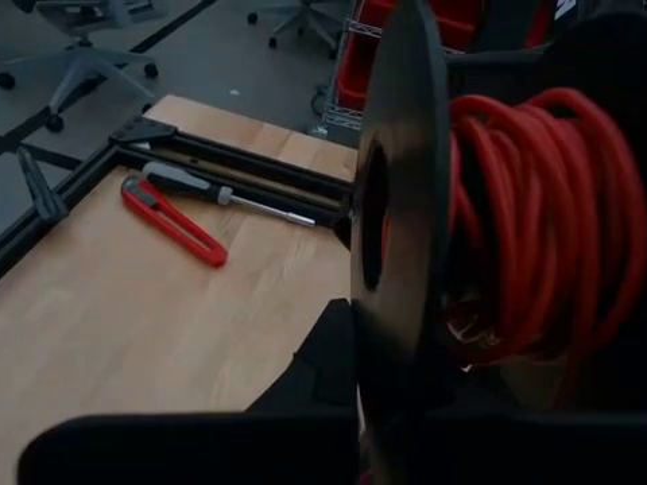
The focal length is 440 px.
The distance from the camera to the spot at pixel (158,132) is 0.538 metres.
Given the spot at pixel (185,368) and the spot at pixel (93,113), the farther one from the lens is the spot at pixel (93,113).
In this image, the depth of the spot at pixel (144,408) is roughly 0.328 metres.
From where the picture was taken, the spot at pixel (193,360) is about 0.364 metres away.
The range from the camera to the spot at pixel (38,53) is 2.112 metres.
Measured from the camera, the spot at pixel (318,159) is 0.609 metres away.
The Euclidean distance from the spot at pixel (144,408) to the spot at pixel (193,360) measures 0.053 metres.
